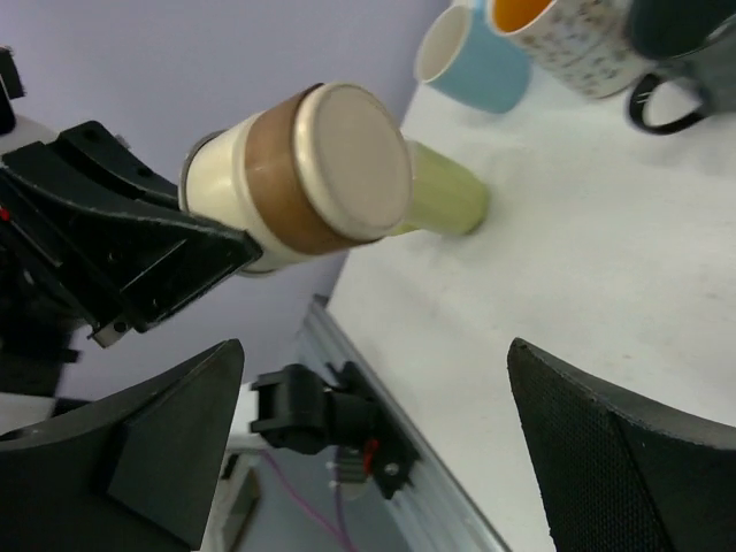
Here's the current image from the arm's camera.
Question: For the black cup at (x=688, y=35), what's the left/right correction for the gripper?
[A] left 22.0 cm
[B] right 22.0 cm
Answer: B

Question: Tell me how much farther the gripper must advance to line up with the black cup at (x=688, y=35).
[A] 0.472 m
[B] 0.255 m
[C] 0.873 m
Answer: B

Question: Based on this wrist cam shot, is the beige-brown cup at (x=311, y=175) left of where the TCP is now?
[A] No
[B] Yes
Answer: B

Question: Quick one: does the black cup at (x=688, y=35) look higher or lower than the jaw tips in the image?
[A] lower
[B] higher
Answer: B

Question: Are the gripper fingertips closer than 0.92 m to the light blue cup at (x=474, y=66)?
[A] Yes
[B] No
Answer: A

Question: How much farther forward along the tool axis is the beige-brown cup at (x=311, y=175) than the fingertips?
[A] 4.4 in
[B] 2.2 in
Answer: B

